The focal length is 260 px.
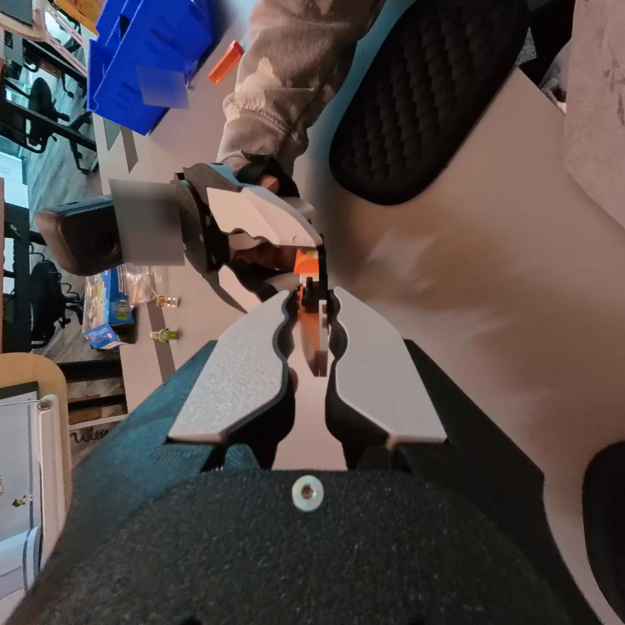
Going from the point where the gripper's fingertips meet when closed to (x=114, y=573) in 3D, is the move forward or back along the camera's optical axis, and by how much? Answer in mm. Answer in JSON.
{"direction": "back", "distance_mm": 104}

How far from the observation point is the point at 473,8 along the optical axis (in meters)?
0.218

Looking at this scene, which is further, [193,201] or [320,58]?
[320,58]

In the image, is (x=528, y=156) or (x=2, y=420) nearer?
(x=528, y=156)

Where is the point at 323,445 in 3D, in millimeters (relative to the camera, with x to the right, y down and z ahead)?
(12, 148, 290)

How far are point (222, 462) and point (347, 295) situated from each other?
81mm

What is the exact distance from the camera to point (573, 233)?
19.1 centimetres

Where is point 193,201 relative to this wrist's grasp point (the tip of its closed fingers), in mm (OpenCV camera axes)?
(-83, -69, 42)

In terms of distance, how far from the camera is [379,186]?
25.7 cm

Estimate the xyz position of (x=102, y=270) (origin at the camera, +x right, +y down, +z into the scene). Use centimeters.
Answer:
(-14.9, -3.0, 18.6)

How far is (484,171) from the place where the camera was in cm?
22.4

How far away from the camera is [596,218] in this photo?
185 mm

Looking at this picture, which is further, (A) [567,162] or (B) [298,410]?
(B) [298,410]

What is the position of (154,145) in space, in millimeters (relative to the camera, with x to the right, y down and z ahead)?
(-348, -368, 577)

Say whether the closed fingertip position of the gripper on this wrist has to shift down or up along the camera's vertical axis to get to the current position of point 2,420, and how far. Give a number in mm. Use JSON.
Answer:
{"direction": "down", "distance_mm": 124}

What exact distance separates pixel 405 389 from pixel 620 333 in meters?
0.205

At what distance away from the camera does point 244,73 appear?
0.224 m

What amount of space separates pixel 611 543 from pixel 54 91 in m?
6.180

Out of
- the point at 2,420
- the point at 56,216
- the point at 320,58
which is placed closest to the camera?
the point at 56,216

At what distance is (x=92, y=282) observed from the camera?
1.888ft

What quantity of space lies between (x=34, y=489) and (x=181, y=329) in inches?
9.83

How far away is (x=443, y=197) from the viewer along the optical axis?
9.48 inches

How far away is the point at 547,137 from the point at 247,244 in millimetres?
247

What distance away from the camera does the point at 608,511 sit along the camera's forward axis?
0.532ft

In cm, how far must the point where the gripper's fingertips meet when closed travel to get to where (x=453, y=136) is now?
20.6

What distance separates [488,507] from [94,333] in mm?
703

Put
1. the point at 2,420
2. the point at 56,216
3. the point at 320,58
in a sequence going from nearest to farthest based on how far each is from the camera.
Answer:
the point at 56,216
the point at 320,58
the point at 2,420
